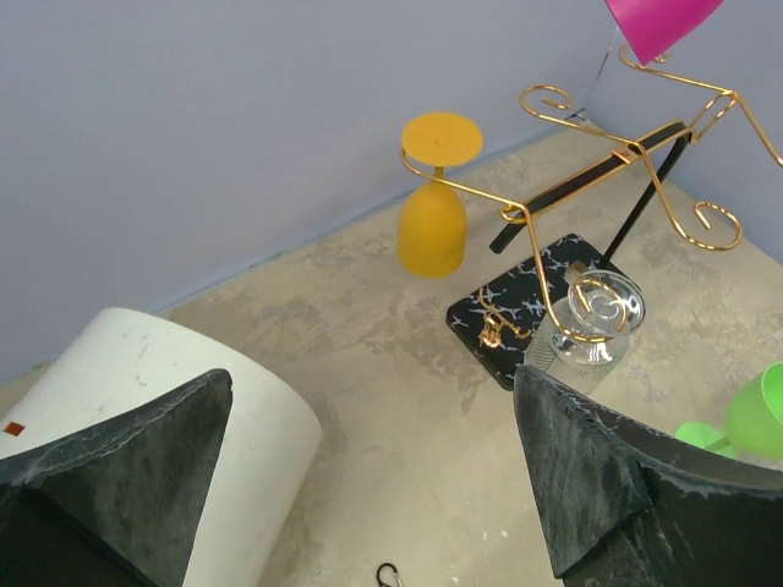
| L/R of the white cylinder at column 129, row 357 w.r.t. gripper | left |
| the white cylinder at column 129, row 357 forward offset from the jaw tips along the gripper's pointing direction | 11.8 centimetres |
